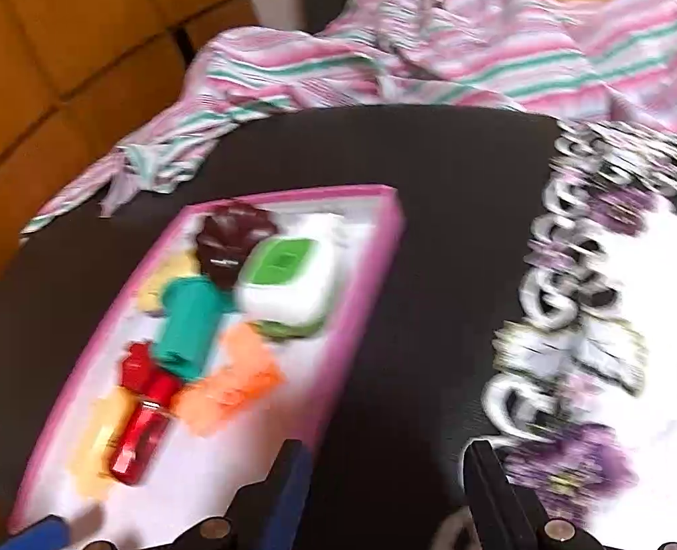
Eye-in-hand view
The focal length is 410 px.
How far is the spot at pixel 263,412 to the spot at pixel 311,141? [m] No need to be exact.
0.30 m.
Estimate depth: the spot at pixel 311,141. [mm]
423 mm.
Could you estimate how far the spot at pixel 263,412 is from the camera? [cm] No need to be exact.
21 cm.
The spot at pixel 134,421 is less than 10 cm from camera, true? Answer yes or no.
No.
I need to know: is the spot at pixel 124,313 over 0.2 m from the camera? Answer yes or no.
Yes.
